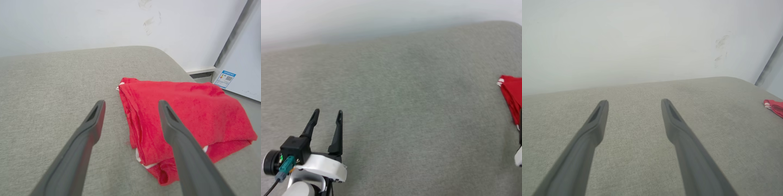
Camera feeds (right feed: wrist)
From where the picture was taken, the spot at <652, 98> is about 37 cm away.
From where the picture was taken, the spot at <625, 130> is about 26 cm away.
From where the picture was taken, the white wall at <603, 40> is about 48 cm away.
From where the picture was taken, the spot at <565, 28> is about 42 cm away.
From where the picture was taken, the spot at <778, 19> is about 80 cm away.
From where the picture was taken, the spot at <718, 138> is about 27 cm away.
